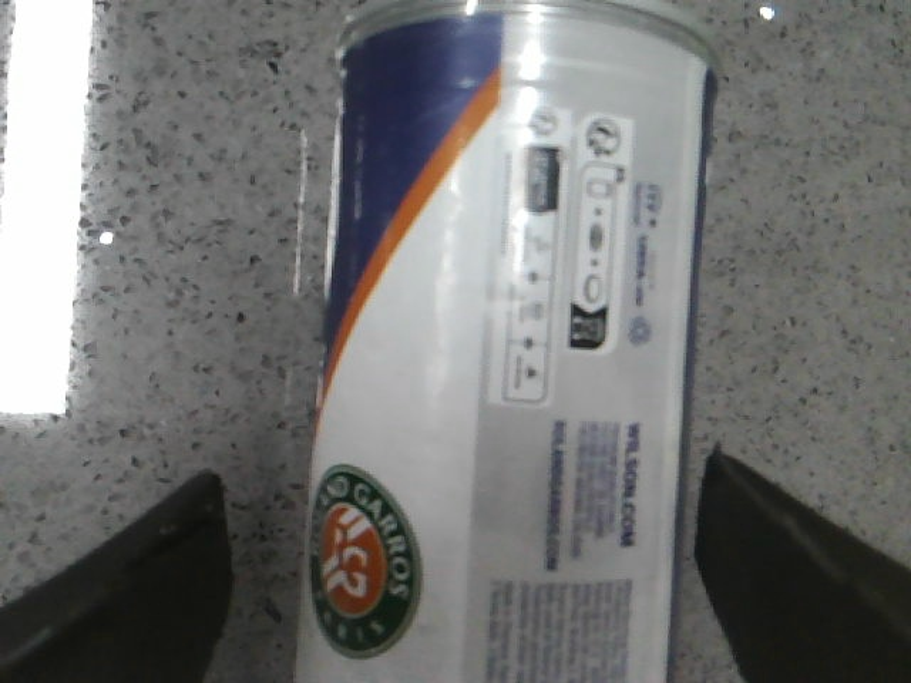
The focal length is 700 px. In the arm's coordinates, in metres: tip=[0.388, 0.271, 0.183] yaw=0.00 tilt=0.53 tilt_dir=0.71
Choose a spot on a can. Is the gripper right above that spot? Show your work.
Can: at (517, 224)
Going straight down, the gripper lands at: (469, 517)
Gap right in the picture ≈ 0.001 m
Gap up in the picture ≈ 0.047 m
Picture right, in the arm's axes = (cos(yaw), sin(yaw)) = (cos(0.00), sin(0.00)) = (1.000, 0.000)
Picture up, in the arm's axes = (-sin(yaw), cos(yaw)) = (0.000, 1.000)
Move = gap right * picture right + gap up * picture up = 0.001 * (1.000, 0.000) + 0.047 * (0.000, 1.000) = (0.001, 0.047) m
New position = tip + move = (0.388, 0.271) + (0.001, 0.047) = (0.389, 0.318) m
Distance to move = sqrt(0.001^2 + 0.047^2) = 0.047 m
Lined up (within 0.02 m)? 0.047 >= 0.02, so no
